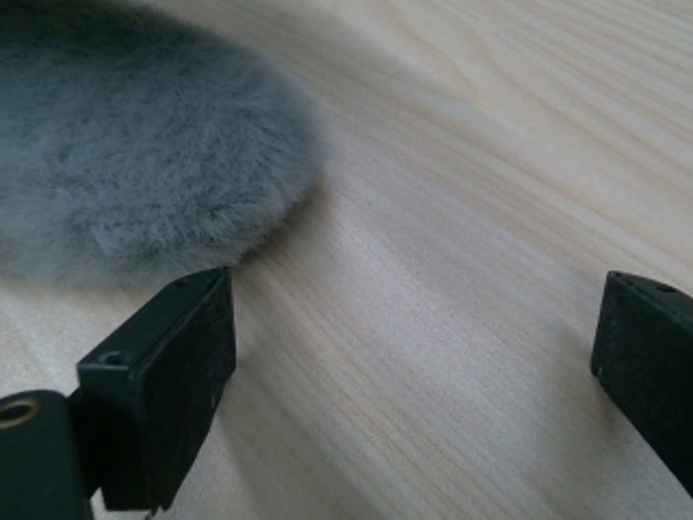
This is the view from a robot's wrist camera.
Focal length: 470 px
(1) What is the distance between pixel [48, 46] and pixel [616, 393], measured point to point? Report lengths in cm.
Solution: approx 17.7 centimetres
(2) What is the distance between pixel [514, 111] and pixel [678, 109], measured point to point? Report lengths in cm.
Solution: approx 5.1 centimetres
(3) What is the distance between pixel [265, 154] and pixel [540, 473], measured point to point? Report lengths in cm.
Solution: approx 9.4 centimetres
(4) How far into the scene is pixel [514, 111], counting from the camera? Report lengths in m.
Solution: Looks like 0.140 metres.
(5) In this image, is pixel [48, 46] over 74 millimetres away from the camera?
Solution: yes
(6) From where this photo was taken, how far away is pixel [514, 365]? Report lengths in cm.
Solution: Its depth is about 10.3 centimetres.
